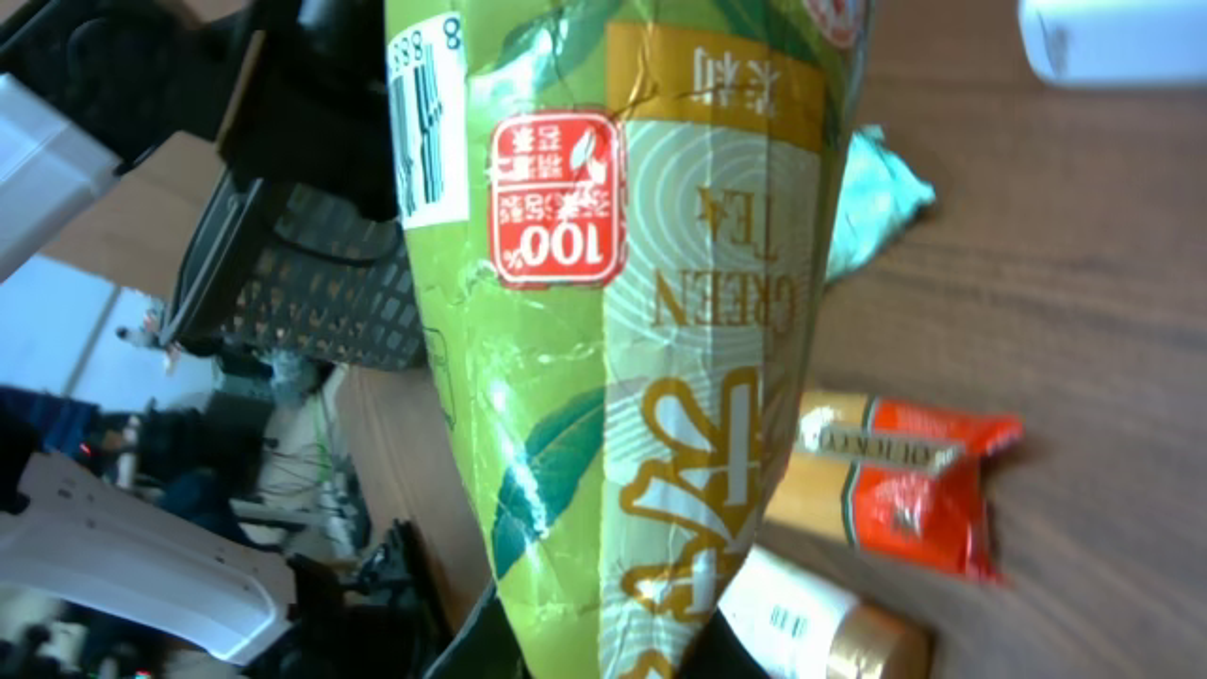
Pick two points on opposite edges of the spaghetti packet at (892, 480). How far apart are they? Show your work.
Real size ~ 7.4 cm
Edge pixels: (880, 551), (906, 402)
Size in pixels = sqrt((906 - 880)**2 + (551 - 402)**2) = 151 px
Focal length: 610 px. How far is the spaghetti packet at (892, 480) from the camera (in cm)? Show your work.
Depth = focal length * real size / size in pixels = 610 * 7.4 / 151 = 29.9 cm
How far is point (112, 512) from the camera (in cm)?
37.7
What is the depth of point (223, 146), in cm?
28.1
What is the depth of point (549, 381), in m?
0.07
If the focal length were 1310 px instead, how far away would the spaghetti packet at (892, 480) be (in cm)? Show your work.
Depth = focal length * real size / size in pixels = 1310 * 7.4 / 151 = 64.2 cm
